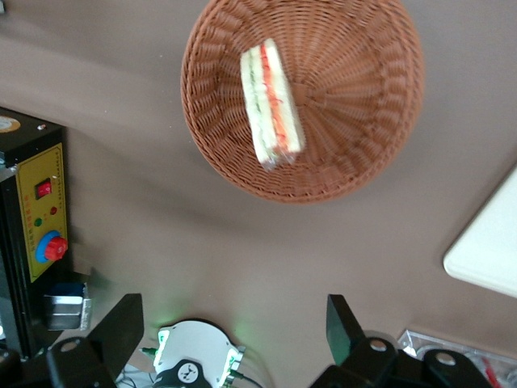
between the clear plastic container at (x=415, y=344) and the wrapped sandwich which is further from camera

the clear plastic container

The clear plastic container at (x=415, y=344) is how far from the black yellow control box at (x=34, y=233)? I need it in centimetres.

72.8 centimeters

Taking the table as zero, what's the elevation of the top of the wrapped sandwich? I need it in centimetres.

12.7 centimeters

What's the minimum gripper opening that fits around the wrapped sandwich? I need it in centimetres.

5.5 centimeters

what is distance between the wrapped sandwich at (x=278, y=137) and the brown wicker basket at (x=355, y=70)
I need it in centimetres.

14.9 centimeters

